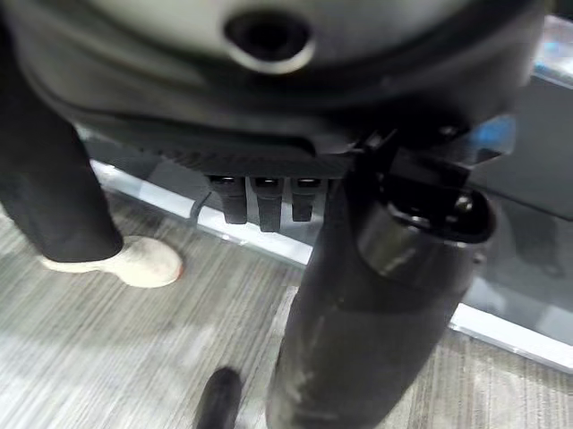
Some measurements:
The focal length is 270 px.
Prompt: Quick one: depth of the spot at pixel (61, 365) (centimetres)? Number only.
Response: 51.2

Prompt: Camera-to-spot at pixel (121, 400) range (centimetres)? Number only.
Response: 49.4

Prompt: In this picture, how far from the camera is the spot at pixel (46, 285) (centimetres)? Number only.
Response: 57.2

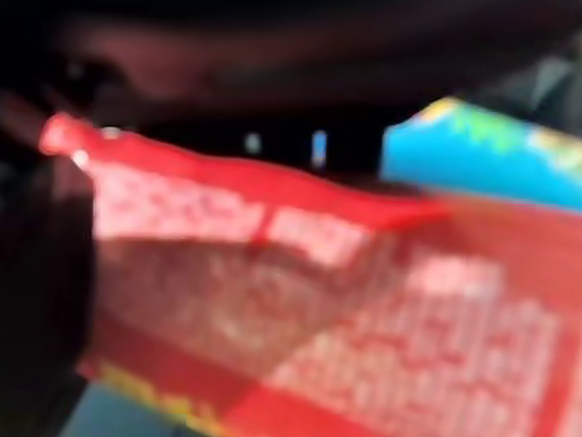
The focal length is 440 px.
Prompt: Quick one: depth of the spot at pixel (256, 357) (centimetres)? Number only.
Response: 8.5

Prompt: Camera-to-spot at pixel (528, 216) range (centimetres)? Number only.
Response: 8.6

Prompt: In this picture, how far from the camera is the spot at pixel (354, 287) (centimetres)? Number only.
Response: 8.4

